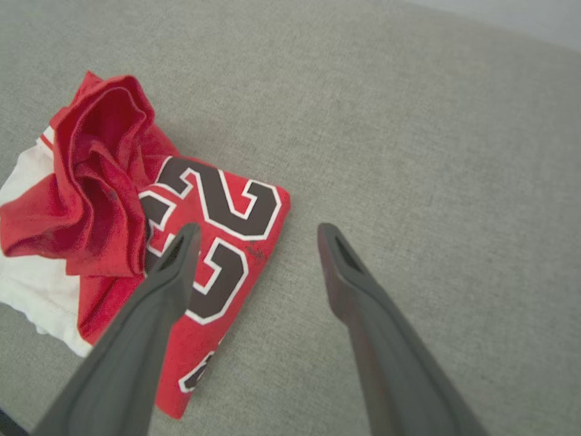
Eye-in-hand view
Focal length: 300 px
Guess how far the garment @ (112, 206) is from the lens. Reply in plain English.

14.9 cm, roughly.

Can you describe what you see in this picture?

Some crumpled red and white fabric with black, white-edged lettering lies on a plain grey surface, with two gripper fingers reaching in from the bottom of the view.

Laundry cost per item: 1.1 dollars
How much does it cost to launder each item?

It costs 1.1 dollars per item.

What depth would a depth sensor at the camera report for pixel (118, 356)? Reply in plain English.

It's 5.9 cm away.

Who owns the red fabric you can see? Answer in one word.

Unknown

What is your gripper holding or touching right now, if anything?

It doesn't appear to be holding anything; its fingers are open.

